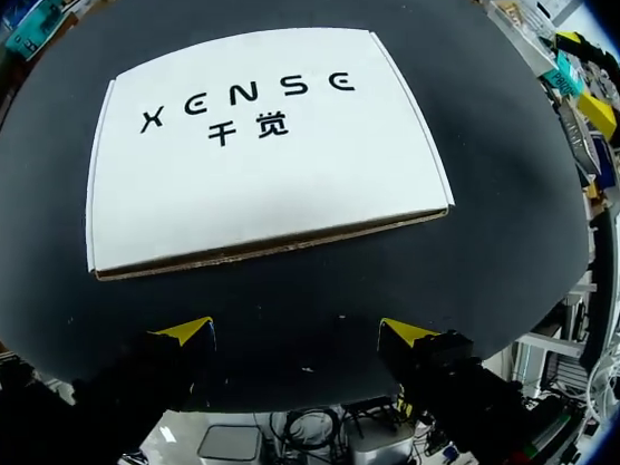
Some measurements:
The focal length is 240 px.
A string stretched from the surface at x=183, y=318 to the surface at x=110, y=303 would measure 6.3 cm.
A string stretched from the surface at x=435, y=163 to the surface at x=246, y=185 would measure 9.8 cm.
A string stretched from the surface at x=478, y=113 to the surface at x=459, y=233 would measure 13.7 cm.
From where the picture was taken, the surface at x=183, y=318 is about 12.3 cm away.
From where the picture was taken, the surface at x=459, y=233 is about 14.9 cm away.
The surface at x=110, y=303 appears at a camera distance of 11.6 cm.
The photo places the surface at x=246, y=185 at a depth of 10.0 cm.
